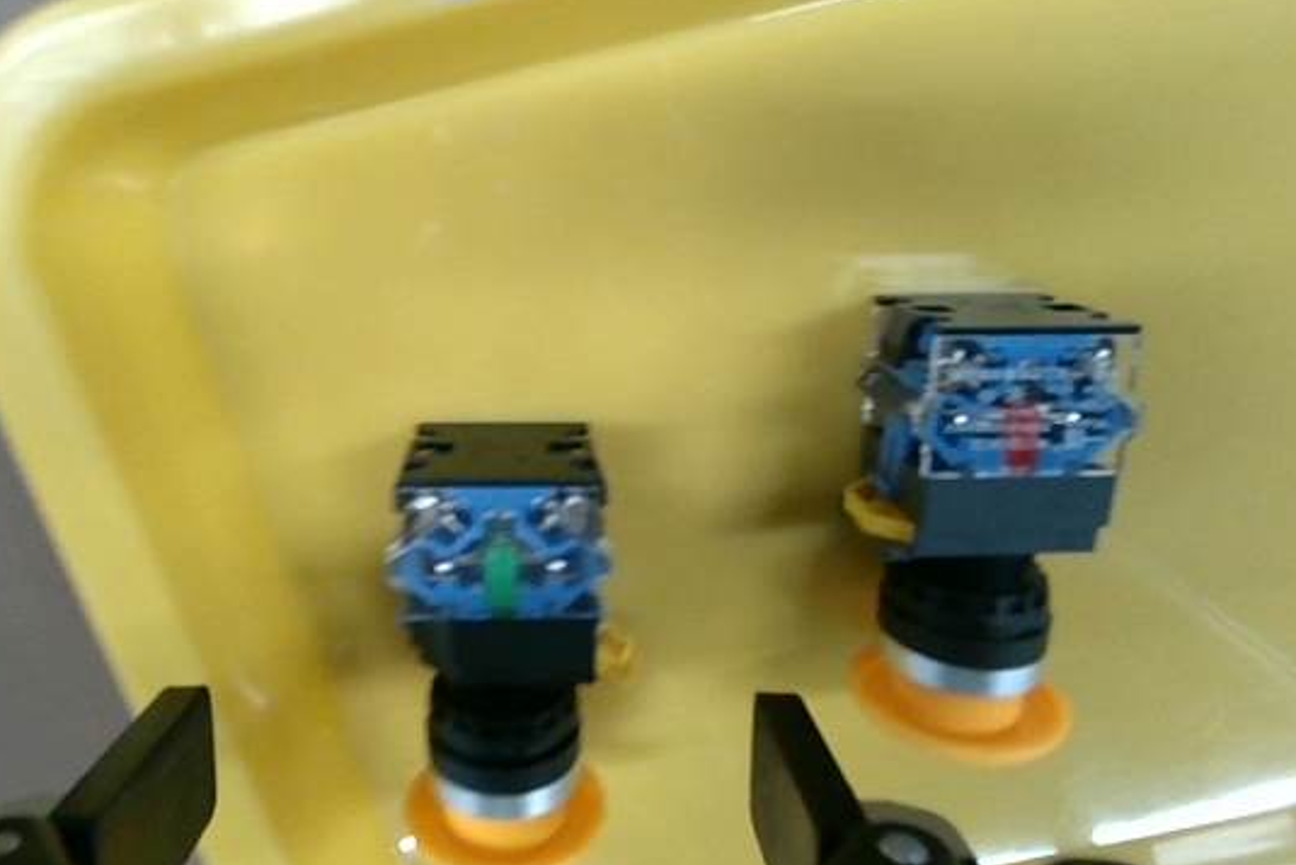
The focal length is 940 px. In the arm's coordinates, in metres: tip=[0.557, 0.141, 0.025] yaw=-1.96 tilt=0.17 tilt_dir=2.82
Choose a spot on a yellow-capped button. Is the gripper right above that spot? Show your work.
Yellow-capped button: pixel (502, 631)
Where the gripper would land: (494, 718)
Error right in the picture ≈ 0.002 m
Error up in the picture ≈ 0.018 m
Picture right, in the arm's axes = (cos(yaw), sin(yaw)) = (cos(-1.96), sin(-1.96)) = (-0.379, -0.925)
Picture up, in the arm's axes = (-sin(yaw), cos(yaw)) = (0.925, -0.379)
Move = error right × picture right + error up × picture up = 0.002 × (-0.379, -0.925) + 0.018 × (0.925, -0.379) = (0.016, -0.009) m
Target = tip + move = (0.557, 0.141) + (0.016, -0.009) = (0.573, 0.132) m
Distance to move = √(0.016² + (-0.009)²) = 0.018 m
Lined up (within 0.02 m)? 0.018 < 0.02, so yes
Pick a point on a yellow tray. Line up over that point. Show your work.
Yellow tray: pixel (747, 105)
Where the gripper would land: (494, 718)
Error right in the picture ≈ 0.046 m
Error up in the picture ≈ 0.102 m
Picture right, in the arm's axes = (cos(yaw), sin(yaw)) = (cos(-1.96), sin(-1.96)) = (-0.379, -0.925)
Picture up, in the arm's axes = (-sin(yaw), cos(yaw)) = (0.925, -0.379)
Move = error right × picture right + error up × picture up = 0.046 × (-0.379, -0.925) + 0.102 × (0.925, -0.379) = (0.077, -0.081) m
Target = tip + move = (0.557, 0.141) + (0.077, -0.081) = (0.634, 0.060) m
Distance to move = √(0.077² + (-0.081)²) = 0.112 m
Lined up before the move (within 0.02 m)? 0.112 ≥ 0.02, so no
